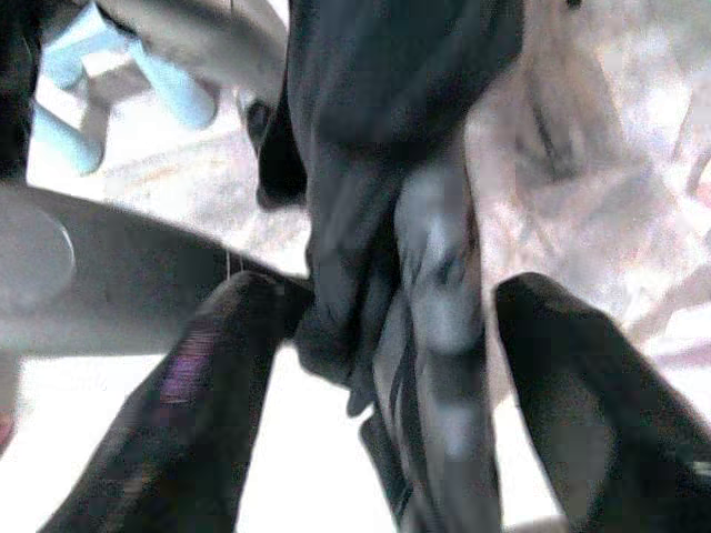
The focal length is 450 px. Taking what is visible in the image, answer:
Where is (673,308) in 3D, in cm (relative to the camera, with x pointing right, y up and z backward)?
(55.8, -8.3, -78.2)

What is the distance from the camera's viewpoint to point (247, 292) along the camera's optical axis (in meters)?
0.089

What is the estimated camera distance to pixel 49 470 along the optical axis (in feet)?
2.629

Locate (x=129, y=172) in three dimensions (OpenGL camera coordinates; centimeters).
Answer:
(-49.1, 19.2, -96.2)

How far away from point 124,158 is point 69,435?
22.33 inches

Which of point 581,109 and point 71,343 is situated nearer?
point 71,343

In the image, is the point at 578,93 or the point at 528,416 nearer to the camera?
the point at 528,416

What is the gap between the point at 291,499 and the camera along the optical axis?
72.9 cm

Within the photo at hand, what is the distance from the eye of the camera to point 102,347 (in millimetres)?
255

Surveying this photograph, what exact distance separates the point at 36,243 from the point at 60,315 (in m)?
0.039

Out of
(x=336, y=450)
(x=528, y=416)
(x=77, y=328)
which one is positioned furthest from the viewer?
(x=336, y=450)

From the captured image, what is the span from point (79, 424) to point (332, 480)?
19.07 inches

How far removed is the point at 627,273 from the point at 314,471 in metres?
0.645

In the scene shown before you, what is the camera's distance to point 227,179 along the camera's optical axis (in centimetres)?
93.9

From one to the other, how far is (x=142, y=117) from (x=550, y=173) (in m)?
0.872

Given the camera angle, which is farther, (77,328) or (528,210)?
(528,210)

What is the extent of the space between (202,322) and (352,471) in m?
0.721

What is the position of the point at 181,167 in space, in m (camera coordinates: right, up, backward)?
(-0.375, 0.202, -0.956)

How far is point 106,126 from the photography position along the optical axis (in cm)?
99.2

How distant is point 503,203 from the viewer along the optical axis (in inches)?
33.08

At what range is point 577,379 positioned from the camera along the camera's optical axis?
0.065 m

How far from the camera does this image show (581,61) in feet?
2.983

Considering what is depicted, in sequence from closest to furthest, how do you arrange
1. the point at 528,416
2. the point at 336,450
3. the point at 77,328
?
1. the point at 528,416
2. the point at 77,328
3. the point at 336,450
